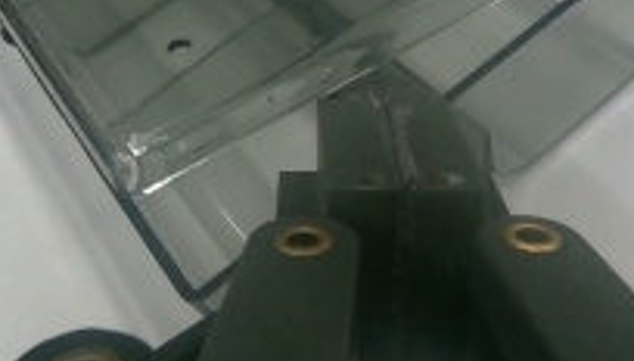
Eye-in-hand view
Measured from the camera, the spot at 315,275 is 3 inches away.
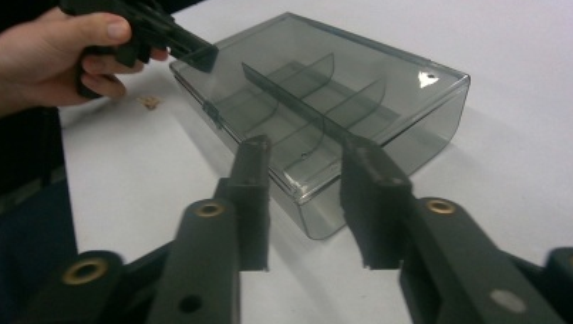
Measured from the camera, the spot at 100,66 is 11 inches away.
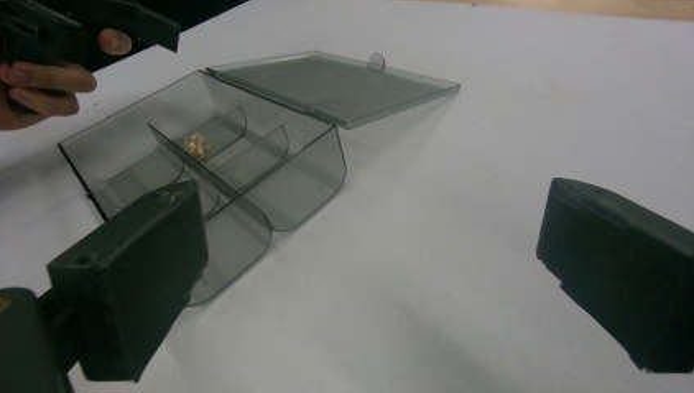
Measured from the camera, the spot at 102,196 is 11 inches away.
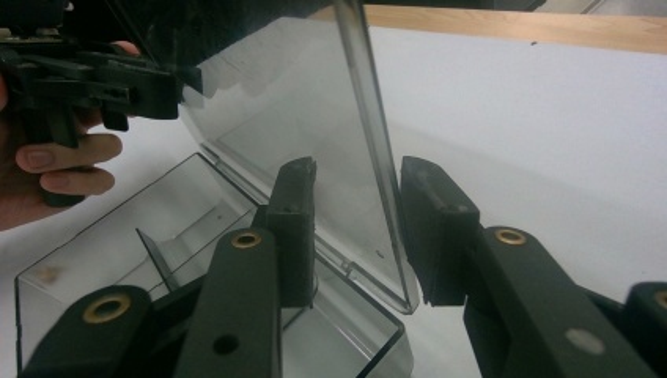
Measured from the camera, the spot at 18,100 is 7 inches away.
